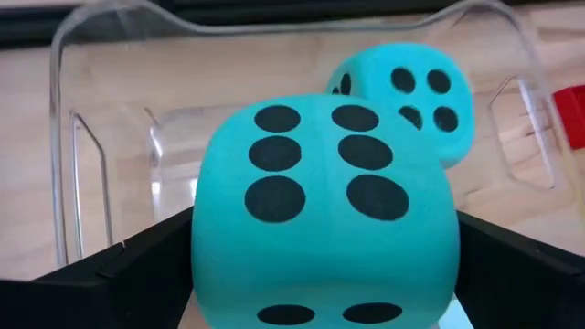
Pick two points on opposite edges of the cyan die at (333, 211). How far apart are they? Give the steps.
True span ≈ 7.2 cm
Opposite edges: (194, 211), (455, 211)
Span in the image = 455 - 194 = 261 px
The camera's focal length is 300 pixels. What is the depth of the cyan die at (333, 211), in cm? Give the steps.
Distance from the camera = focal length × true span / span in the image = 300 × 7.2 / 261 = 8.3 cm
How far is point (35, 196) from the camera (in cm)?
19.8
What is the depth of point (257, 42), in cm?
25.7
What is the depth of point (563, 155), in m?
0.312
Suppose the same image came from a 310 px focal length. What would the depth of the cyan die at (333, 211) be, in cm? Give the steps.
Distance from the camera = focal length × true span / span in the image = 310 × 7.2 / 261 = 8.6 cm
